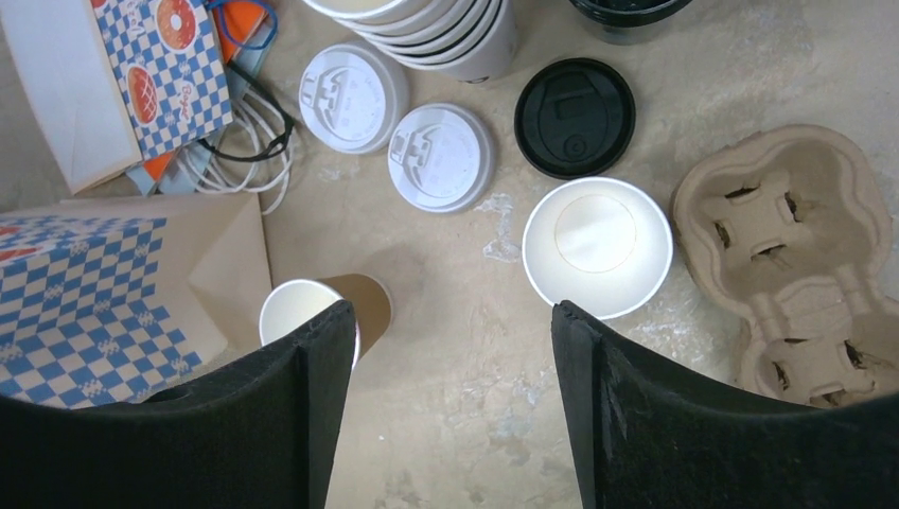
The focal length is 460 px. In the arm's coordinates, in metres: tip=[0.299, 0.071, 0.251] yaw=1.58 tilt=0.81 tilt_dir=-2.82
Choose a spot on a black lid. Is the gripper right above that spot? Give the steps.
Black lid: at (576, 111)
Where the gripper would land: (532, 254)
Offset right in the picture ≈ 0.021 m
Offset up in the picture ≈ 0.099 m
Picture right, in the arm's axes = (cos(yaw), sin(yaw)) = (cos(1.58), sin(1.58)) = (-0.009, 1.000)
Picture up, in the arm's axes = (-sin(yaw), cos(yaw)) = (-1.000, -0.009)
Move = offset right × picture right + offset up × picture up = 0.021 × (-0.009, 1.000) + 0.099 × (-1.000, -0.009) = (-0.099, 0.020) m
Goal = tip + move = (0.299, 0.071) + (-0.099, 0.020) = (0.200, 0.091) m
Length of the move = √((-0.099)² + 0.020²) = 0.101 m
Lined up (within 0.02 m)? 0.101 ≥ 0.02, so no
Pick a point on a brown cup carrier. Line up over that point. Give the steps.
Brown cup carrier: at (785, 228)
Where the gripper would land: (532, 254)
Offset right in the picture ≈ 0.160 m
Offset up in the picture ≈ 0.017 m
Picture right, in the arm's axes = (cos(yaw), sin(yaw)) = (cos(1.58), sin(1.58)) = (-0.009, 1.000)
Picture up, in the arm's axes = (-sin(yaw), cos(yaw)) = (-1.000, -0.009)
Move = offset right × picture right + offset up × picture up = 0.160 × (-0.009, 1.000) + 0.017 × (-1.000, -0.009) = (-0.018, 0.160) m
Goal = tip + move = (0.299, 0.071) + (-0.018, 0.160) = (0.281, 0.231) m
Length of the move = √((-0.018)² + 0.160²) = 0.161 m
Already lined up (within 0.02 m)? 0.161 ≥ 0.02, so no
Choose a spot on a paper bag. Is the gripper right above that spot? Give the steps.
Paper bag: at (136, 280)
Where the gripper would land: (532, 254)
Offset right in the picture ≈ -0.304 m
Offset up in the picture ≈ -0.027 m
Picture right, in the arm's axes = (cos(yaw), sin(yaw)) = (cos(1.58), sin(1.58)) = (-0.009, 1.000)
Picture up, in the arm's axes = (-sin(yaw), cos(yaw)) = (-1.000, -0.009)
Move = offset right × picture right + offset up × picture up = -0.304 × (-0.009, 1.000) + (-0.027) × (-1.000, -0.009) = (0.030, -0.304) m
Goal = tip + move = (0.299, 0.071) + (0.030, -0.304) = (0.329, -0.233) m
Length of the move = √(0.030² + (-0.304)²) = 0.305 m
Lined up (within 0.02 m)? 0.305 ≥ 0.02, so no
